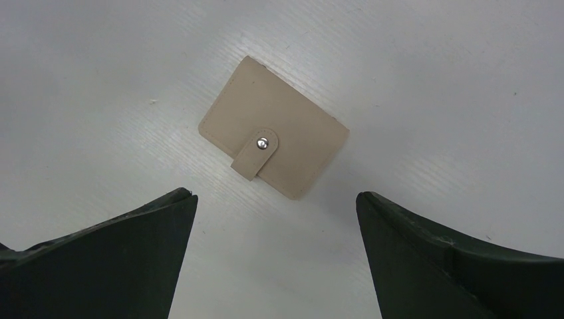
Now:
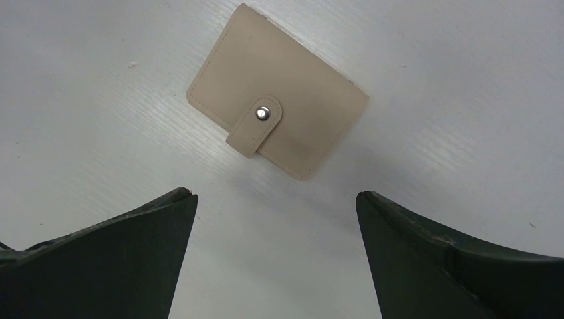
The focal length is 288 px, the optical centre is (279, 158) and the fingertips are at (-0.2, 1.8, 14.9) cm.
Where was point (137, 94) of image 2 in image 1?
[155, 125]
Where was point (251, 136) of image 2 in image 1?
[252, 162]
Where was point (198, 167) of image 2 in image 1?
[205, 188]
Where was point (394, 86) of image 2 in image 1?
[369, 122]
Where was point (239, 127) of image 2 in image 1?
[242, 155]
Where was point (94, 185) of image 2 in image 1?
[112, 203]
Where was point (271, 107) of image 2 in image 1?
[269, 139]
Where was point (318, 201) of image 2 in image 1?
[308, 217]
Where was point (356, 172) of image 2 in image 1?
[340, 192]
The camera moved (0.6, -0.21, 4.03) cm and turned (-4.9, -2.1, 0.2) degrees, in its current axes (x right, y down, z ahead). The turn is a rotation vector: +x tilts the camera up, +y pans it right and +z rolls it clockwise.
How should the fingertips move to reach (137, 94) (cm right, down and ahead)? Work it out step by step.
Same point in image 1: (155, 125)
Lens distortion: small
With the camera's turn undone = (155, 125) rotated by (4.9, 2.1, -0.2) degrees = (166, 101)
Parallax in x = 166 − 137 = 29 px
Pixels from centre = 166 − 279 = -113 px
Depth = (focal length × move right − pixels from centre × move ahead) / parallax = (288 × 0.6 − (-113) × 4.03) / 29 = (172.8 − (-455.39)) / 29 = 628.19 / 29 = 21.7 cm
Right of the camera = (x − centre x) × depth / focal length = (137 − 279) × 21.7 / 288 = -10.7 cm
Down from the camera = (y − centre y) × depth / focal length = (94 − 158) × 21.7 / 288 = -4.8 cm
From the fingertips = (right, down, depth) − fingertips = (-10.7, -4.8, 21.7) − (-0.2, 1.8, 14.9) = (-10.5, -6.6, 6.8) cm
Is that point where the fingertips would close? no
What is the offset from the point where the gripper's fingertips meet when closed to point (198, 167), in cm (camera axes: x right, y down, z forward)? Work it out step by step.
Same point in image 1: (205, 188)
Lens distortion: small
With the camera's turn undone = (205, 188) rotated by (4.9, 2.1, -0.2) degrees = (217, 163)
Parallax in x = 217 − 198 = 19 px
Pixels from centre = 217 − 279 = -62 px
Depth = (focal length × move right − pixels from centre × move ahead) / parallax = (288 × 0.6 − (-62) × 4.03) / 19 = (172.8 − (-249.86)) / 19 = 422.66 / 19 = 22.2 cm
Right of the camera = (x − centre x) × depth / focal length = (198 − 279) × 22.2 / 288 = -6.2 cm
Down from the camera = (y − centre y) × depth / focal length = (167 − 158) × 22.2 / 288 = 0.7 cm
From the fingertips = (right, down, depth) − fingertips = (-6.2, 0.7, 22.2) − (-0.2, 1.8, 14.9) = (-6.0, -1.1, 7.3) cm
Is that point where the fingertips would close? no
